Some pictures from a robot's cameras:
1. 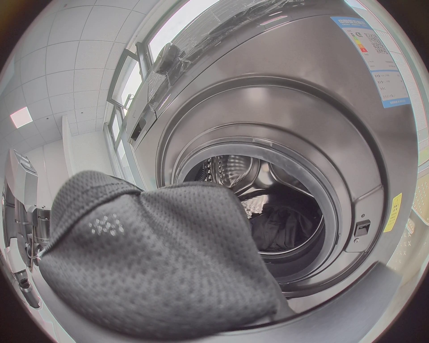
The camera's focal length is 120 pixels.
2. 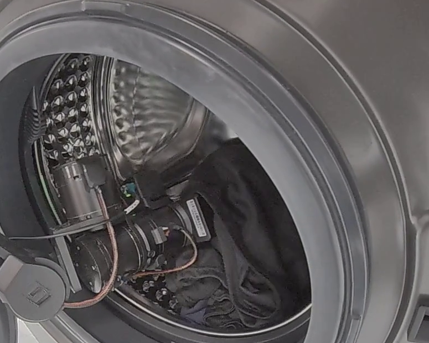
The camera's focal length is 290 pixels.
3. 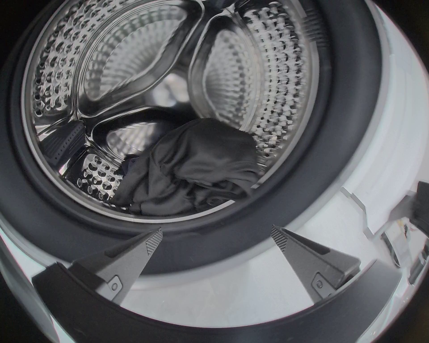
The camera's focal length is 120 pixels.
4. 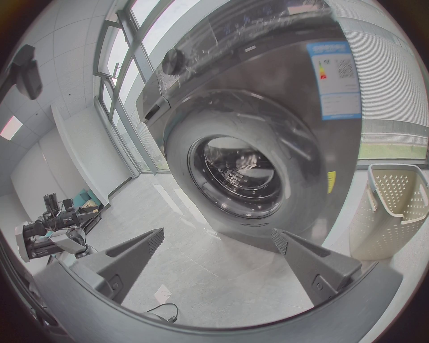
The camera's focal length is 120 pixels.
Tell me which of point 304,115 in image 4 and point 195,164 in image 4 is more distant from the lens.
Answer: Point 195,164 in image 4
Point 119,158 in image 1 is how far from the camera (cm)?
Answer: 261.4 centimetres
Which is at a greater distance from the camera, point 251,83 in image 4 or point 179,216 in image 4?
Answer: Point 179,216 in image 4
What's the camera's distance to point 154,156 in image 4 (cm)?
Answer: 230.7 centimetres
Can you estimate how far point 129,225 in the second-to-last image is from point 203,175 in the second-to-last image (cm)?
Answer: 11.3 centimetres
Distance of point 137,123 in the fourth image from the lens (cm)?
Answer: 188.0 centimetres
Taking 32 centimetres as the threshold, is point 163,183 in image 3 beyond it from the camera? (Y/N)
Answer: N
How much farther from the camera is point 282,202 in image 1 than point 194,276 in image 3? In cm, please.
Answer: 19.5 centimetres
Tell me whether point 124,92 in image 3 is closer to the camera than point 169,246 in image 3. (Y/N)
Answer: N
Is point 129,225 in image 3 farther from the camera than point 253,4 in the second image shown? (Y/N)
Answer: Y
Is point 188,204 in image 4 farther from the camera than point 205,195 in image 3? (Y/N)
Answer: Y
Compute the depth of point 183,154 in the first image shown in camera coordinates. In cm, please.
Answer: 20.5 centimetres
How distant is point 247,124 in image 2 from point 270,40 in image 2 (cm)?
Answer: 2.8 centimetres
